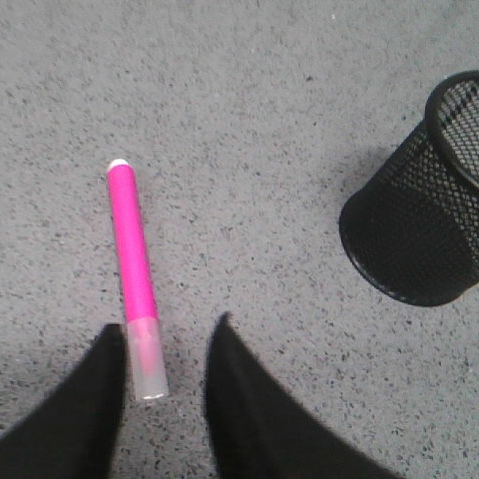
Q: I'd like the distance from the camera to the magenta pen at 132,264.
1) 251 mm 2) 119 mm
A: 1)
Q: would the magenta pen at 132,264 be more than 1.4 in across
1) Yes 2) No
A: 2)
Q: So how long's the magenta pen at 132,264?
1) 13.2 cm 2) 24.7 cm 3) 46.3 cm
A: 1)
